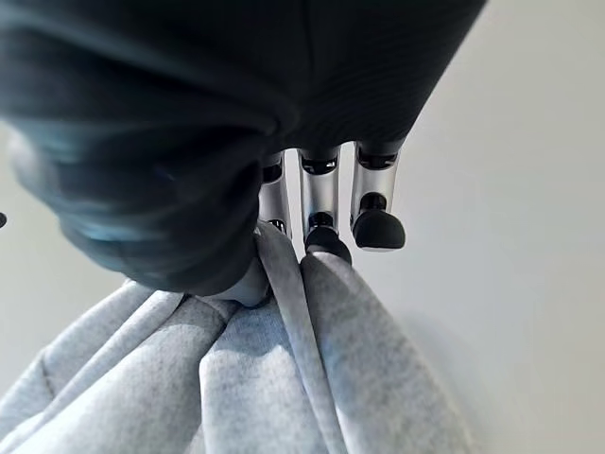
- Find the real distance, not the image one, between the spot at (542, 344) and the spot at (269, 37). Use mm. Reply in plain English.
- The direct distance between the spot at (542, 344) and the spot at (269, 37) works out to 400 millimetres.
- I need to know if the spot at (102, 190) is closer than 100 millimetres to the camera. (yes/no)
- yes
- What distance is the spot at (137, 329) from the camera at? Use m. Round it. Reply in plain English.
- The estimated depth of the spot at (137, 329) from the camera is 0.09 metres.
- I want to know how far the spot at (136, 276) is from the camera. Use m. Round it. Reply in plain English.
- The range from the camera to the spot at (136, 276) is 0.07 metres.
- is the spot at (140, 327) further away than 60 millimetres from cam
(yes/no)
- yes
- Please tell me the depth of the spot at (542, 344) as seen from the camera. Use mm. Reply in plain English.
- Relative to the camera, the spot at (542, 344) sits at a depth of 311 millimetres.
